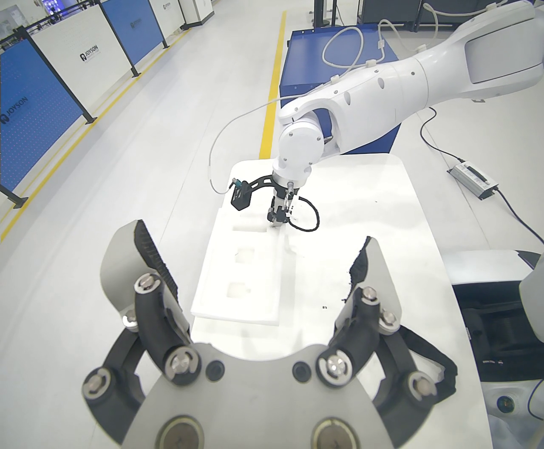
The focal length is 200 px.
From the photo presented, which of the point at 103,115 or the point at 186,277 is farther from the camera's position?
the point at 103,115

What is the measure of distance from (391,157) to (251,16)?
588.5cm

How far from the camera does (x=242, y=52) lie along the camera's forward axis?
10.219 feet

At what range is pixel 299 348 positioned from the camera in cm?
42.6

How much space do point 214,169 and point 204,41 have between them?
391.3cm

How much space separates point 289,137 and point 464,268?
0.857m

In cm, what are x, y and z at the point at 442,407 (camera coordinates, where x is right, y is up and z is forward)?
(33.1, -32.7, 32.8)

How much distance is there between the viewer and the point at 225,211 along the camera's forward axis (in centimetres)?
61.8

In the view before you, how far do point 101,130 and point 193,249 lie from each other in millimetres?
2392

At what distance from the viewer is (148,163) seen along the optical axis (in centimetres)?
191.6

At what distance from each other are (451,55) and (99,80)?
408.9 centimetres

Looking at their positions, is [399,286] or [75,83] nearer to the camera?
[399,286]

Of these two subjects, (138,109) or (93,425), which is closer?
(93,425)

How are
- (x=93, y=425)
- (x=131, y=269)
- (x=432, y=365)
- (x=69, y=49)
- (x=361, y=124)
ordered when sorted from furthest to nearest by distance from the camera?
(x=69, y=49)
(x=93, y=425)
(x=432, y=365)
(x=361, y=124)
(x=131, y=269)

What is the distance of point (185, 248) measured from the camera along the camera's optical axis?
4.412ft

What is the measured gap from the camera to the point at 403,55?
93.15 inches

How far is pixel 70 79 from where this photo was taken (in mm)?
2352

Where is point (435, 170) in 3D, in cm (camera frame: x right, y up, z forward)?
(124.9, 41.3, 138.6)

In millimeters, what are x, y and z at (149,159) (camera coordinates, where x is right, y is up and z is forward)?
(-1081, 673, 1951)

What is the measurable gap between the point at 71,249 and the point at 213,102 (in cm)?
205.9

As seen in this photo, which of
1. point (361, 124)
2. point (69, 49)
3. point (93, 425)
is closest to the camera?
point (361, 124)

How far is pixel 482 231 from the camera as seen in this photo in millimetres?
1104

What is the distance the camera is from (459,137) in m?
1.513
